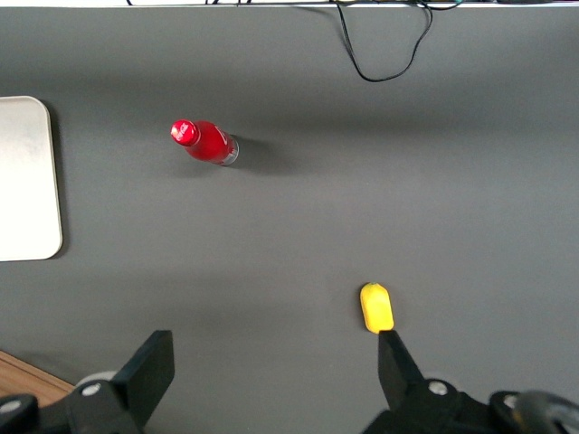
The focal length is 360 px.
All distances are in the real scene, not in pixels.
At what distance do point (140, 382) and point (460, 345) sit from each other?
0.646 metres

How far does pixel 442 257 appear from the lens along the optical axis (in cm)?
61.9

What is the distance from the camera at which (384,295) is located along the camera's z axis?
0.588 meters

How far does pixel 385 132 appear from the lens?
0.600 meters

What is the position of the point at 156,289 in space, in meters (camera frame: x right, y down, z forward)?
(-0.241, 0.132, 0.629)

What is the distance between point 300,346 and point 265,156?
0.338m

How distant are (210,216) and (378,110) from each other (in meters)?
0.335

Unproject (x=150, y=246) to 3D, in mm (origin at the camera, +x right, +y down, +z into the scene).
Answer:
(-249, 55, 621)

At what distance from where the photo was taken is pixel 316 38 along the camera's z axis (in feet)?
1.925

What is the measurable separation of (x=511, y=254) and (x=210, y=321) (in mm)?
535

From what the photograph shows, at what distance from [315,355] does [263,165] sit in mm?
347

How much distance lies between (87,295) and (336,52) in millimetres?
593

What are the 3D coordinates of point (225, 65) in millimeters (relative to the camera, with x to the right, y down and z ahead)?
(-114, -246, 593)

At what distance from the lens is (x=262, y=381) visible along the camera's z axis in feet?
2.117

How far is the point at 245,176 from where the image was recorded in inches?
23.91

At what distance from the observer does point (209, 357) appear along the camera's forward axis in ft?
2.107

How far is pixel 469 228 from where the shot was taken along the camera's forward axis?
61.4 centimetres

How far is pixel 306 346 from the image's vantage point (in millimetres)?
636

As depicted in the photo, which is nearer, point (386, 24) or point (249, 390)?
point (386, 24)

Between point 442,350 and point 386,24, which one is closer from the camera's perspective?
point 386,24
